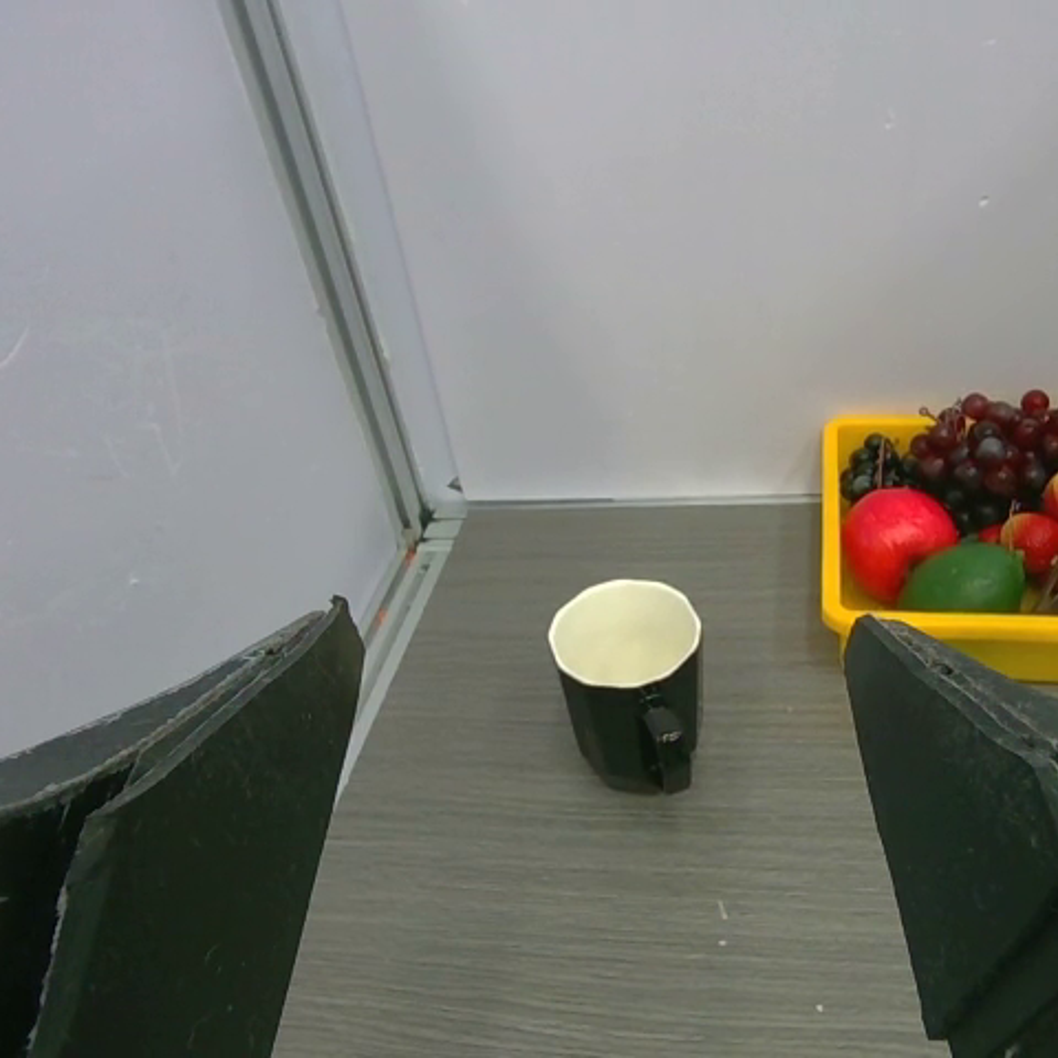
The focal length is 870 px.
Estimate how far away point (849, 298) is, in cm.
65.3
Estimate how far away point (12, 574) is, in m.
0.403
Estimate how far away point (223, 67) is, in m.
0.551
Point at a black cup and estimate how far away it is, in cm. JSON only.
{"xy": [629, 644], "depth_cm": 51.1}
